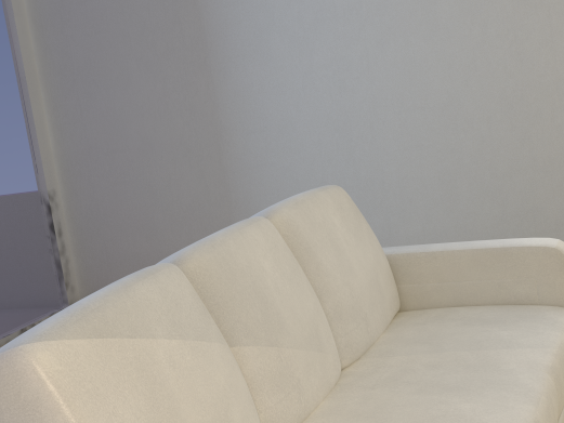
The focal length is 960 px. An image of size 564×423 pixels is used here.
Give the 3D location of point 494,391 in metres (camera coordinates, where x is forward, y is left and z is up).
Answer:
(2.42, -0.52, -0.45)

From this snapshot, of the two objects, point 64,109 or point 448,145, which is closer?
point 448,145

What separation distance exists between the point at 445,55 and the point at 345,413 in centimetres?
296

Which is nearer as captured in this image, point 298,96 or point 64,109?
point 298,96

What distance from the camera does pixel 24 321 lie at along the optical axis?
5.53m

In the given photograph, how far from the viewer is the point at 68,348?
172 centimetres

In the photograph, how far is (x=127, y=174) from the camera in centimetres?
575

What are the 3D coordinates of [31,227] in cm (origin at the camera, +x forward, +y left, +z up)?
(569, 151, -10)

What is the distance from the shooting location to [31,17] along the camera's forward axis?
228 inches

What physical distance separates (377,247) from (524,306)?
504 mm

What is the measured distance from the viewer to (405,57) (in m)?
5.05

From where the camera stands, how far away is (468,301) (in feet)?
10.8

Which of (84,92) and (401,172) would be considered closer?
(401,172)

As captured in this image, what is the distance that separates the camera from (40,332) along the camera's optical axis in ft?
5.63

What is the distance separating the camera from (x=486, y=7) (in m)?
4.86

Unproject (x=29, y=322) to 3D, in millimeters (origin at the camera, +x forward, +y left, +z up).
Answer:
(5580, 1499, -662)

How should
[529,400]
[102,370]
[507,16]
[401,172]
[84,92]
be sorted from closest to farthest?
[102,370], [529,400], [507,16], [401,172], [84,92]

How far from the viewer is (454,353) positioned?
276 cm

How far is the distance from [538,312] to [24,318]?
338cm

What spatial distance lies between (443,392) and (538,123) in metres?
2.72

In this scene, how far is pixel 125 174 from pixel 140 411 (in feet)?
13.4

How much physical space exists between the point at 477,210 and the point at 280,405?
2971 mm

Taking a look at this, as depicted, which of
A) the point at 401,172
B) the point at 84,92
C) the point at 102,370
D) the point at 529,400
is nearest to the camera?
the point at 102,370
